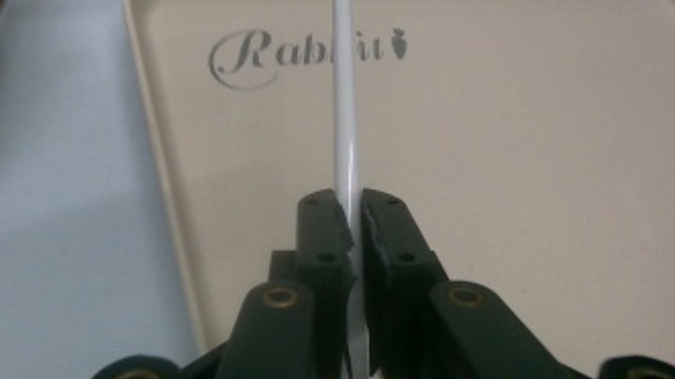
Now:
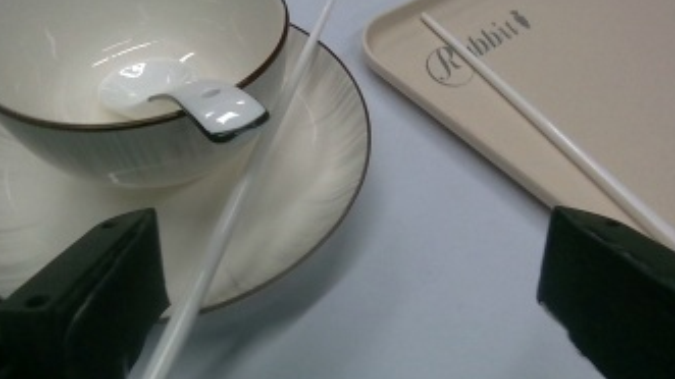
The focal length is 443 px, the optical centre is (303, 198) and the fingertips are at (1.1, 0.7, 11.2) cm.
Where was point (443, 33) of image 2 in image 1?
[275, 15]
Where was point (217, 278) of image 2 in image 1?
out of view
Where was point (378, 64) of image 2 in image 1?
[130, 14]
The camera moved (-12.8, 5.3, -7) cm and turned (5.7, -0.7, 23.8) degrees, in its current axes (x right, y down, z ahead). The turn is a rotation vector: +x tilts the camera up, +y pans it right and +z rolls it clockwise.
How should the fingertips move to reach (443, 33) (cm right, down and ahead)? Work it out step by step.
Match in image 1: (275, 15)
Lens distortion: small
Corrected for the turn = (275, 15) rotated by (-5.7, 0.7, -23.8) degrees = (221, 88)
Parallax in x = 221 - 443 = -222 px
Pixels from centre = 221 - 303 = -82 px
Depth = (focal length × move right - pixels from centre × move ahead) / parallax = (443 × (-12.8) - (-82) × (-7)) / (-222) = (-5670.4 - 574) / (-222) = -6244.4 / (-222) = 28.1 cm
Right of the camera = (x - centre x) × depth / focal length = (443 - 303) × 28.1 / 443 = 8.9 cm
Down from the camera = (y - centre y) × depth / focal length = (33 - 198) × 28.1 / 443 = -10.5 cm
Offset = (right, down, depth) - fingertips = (8.9, -10.5, 28.1) - (1.1, 0.7, 11.2) = (7.8, -11.2, 16.9) cm
Between the fingers? no
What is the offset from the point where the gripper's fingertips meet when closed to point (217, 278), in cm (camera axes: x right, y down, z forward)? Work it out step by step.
Match in image 1: out of view, so can't triangulate
Depth by eye ≈ 17.3 cm
Right of the camera = (x - centre x) × depth / focal length = (217 - 303) × 17.3 / 443 = -3.4 cm
Down from the camera = (y - centre y) × depth / focal length = (278 - 198) × 17.3 / 443 = 3.1 cm
Offset = (right, down, depth) - fingertips = (-3.4, 3.1, 17.3) - (1.1, 0.7, 11.2) = (-4.5, 2.4, 6.1) cm
Between the fingers? no
